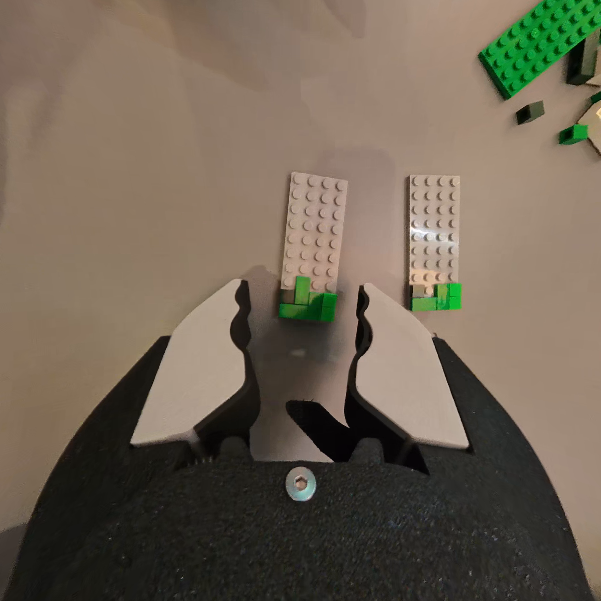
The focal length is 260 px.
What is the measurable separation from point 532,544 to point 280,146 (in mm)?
171

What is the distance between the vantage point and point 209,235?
145 millimetres

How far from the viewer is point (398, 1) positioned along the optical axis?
0.486 ft

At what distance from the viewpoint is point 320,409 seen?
0.526 ft

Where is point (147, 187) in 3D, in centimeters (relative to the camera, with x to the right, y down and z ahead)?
(-8.1, -6.0, 14.0)

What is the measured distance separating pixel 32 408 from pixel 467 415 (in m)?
0.202

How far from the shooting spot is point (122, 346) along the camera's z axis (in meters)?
0.144

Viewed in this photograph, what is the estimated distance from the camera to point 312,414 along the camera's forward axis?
0.160m

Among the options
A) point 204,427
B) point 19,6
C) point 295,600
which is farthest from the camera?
point 19,6

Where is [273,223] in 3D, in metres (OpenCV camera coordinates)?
(-0.016, -0.043, 0.149)

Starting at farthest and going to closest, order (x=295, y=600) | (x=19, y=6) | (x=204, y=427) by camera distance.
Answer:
(x=19, y=6) → (x=204, y=427) → (x=295, y=600)

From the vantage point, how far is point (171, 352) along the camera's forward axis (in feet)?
0.274

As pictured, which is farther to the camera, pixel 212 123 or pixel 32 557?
pixel 212 123

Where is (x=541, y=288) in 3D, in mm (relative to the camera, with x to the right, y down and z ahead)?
(161, -8, 173)

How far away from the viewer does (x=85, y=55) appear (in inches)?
5.17

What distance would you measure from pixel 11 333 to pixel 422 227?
0.762 ft

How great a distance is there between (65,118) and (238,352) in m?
0.153

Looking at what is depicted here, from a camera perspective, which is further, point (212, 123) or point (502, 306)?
point (502, 306)

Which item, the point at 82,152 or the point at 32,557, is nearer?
the point at 32,557

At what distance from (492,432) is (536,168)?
187 mm

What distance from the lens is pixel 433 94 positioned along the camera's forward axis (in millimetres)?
154

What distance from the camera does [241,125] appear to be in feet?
0.469

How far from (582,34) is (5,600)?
30.9 cm
